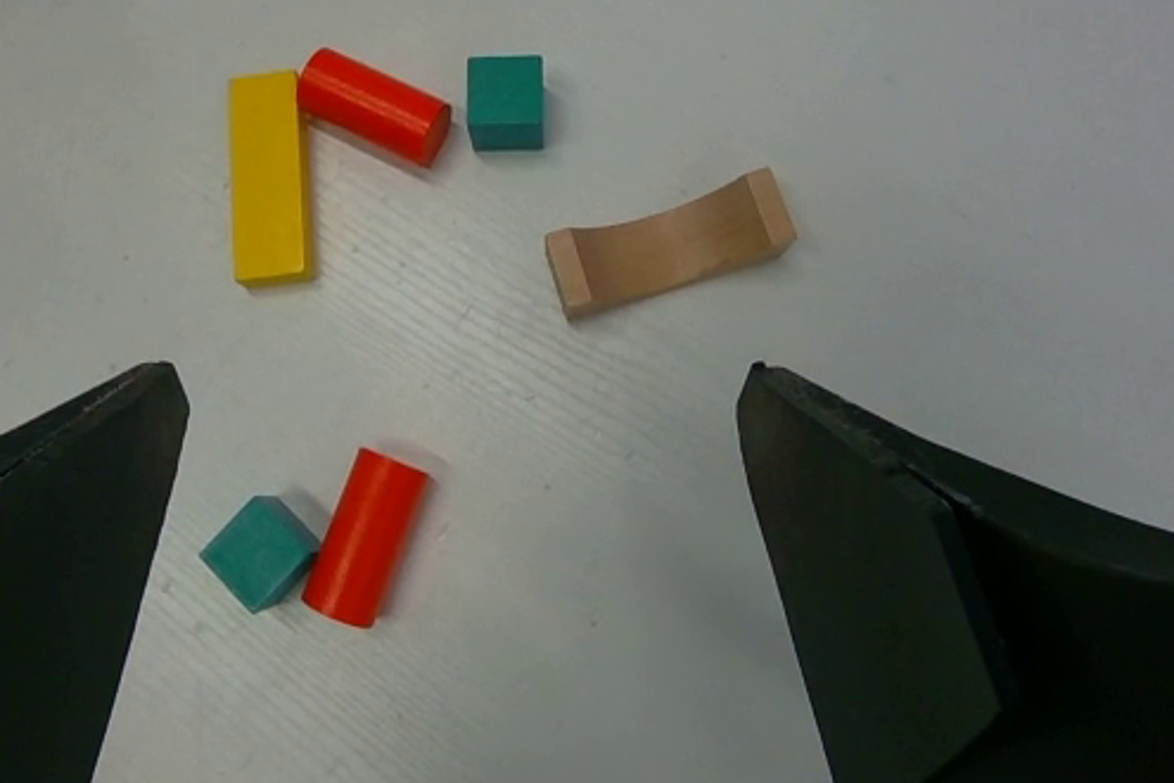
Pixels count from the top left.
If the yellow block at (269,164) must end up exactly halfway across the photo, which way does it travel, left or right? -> Right.
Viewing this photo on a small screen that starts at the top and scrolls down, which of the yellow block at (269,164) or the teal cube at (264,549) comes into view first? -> The yellow block.
